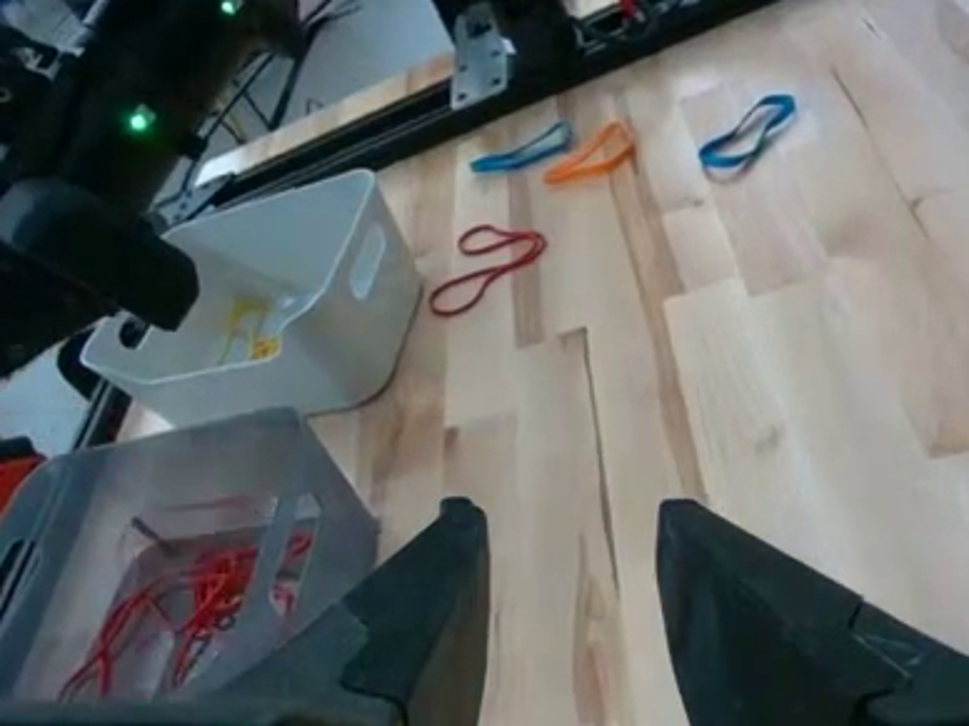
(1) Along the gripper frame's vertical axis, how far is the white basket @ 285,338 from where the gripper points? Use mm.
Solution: 68 mm down.
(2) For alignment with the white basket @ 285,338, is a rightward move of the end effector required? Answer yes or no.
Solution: No
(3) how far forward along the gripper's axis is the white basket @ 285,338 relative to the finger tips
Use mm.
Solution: Roughly 330 mm.
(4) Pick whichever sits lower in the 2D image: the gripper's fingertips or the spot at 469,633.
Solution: The spot at 469,633.
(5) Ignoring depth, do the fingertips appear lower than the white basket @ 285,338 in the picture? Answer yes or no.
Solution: Yes.
